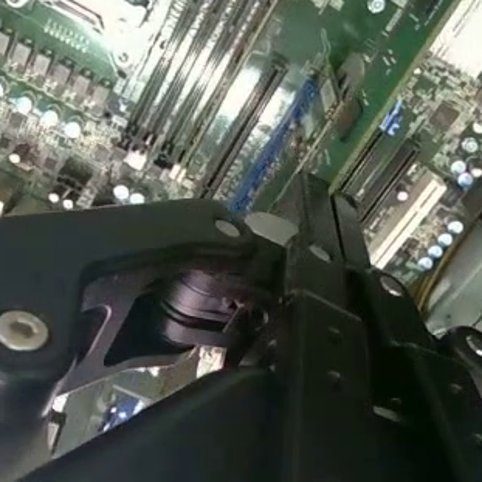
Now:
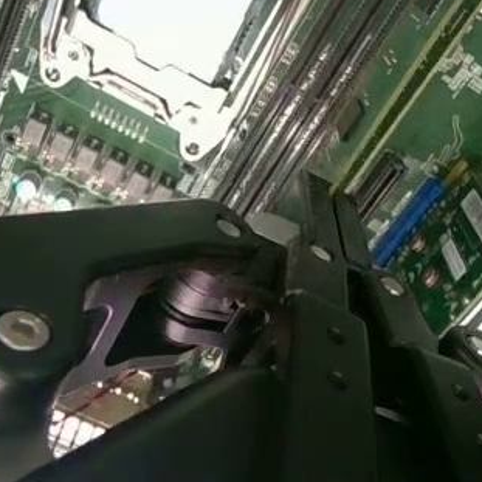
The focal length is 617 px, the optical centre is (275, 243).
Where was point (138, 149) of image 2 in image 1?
[82, 58]
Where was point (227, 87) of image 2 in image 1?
[145, 5]
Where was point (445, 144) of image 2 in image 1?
[317, 52]
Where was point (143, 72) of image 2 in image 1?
out of view
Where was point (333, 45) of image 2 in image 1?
out of view
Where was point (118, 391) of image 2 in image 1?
hidden
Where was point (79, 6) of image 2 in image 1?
out of view
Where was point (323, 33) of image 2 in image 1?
out of view
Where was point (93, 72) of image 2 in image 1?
out of view
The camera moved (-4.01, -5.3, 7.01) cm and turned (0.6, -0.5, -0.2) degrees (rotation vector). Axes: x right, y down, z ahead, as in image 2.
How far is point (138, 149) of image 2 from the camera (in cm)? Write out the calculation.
Same point in image 1: (82, 58)
Lens distortion: small
With the camera's turn undone = (82, 58) rotated by (-0.6, 0.5, 0.2) degrees = (89, 65)
Shift in y = 65 − 149 = -84 px
Pixels from centre = 65 − 243 = -178 px
Depth = (focal length × move down − pixels from centre × move ahead) / shift = (617 × (-5.3) − (-178) × 7.01) / (-84) = (-3270.1 − (-1247.78)) / (-84) = -2022.32 / (-84) = 24.1 cm
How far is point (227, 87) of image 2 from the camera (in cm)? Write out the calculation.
Same point in image 1: (145, 5)
Lens distortion: small
With the camera's turn undone = (145, 5) rotated by (-0.6, 0.5, 0.2) degrees = (152, 12)
Shift in x = 152 − 227 = -75 px
Pixels from centre = 152 − 275 = -123 px
Depth = (focal length × move right − pixels from centre × move ahead) / shift = (617 × (-4.01) − (-123) × 7.01) / (-75) = (-2474.17 − (-862.23)) / (-75) = -1611.94 / (-75) = 21.5 cm
